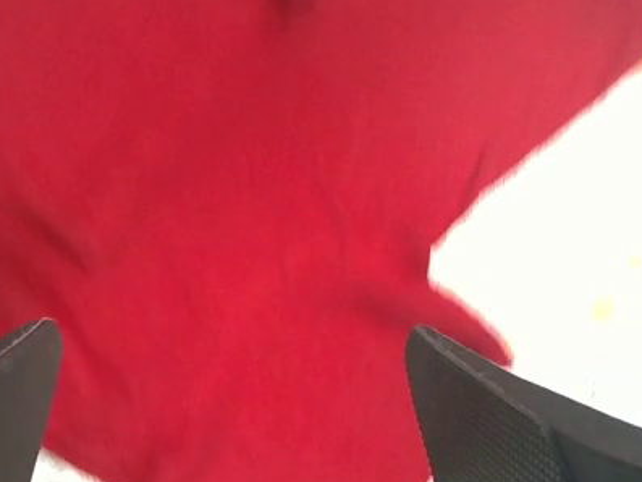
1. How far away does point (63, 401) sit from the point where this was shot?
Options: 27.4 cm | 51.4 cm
27.4 cm
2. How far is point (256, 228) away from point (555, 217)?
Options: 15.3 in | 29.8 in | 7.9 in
7.9 in
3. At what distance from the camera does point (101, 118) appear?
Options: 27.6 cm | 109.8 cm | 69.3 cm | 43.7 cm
27.6 cm
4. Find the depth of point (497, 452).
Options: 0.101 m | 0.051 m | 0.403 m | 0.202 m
0.101 m
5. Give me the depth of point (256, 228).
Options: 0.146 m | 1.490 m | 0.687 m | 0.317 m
0.317 m
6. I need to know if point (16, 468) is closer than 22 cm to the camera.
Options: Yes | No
Yes
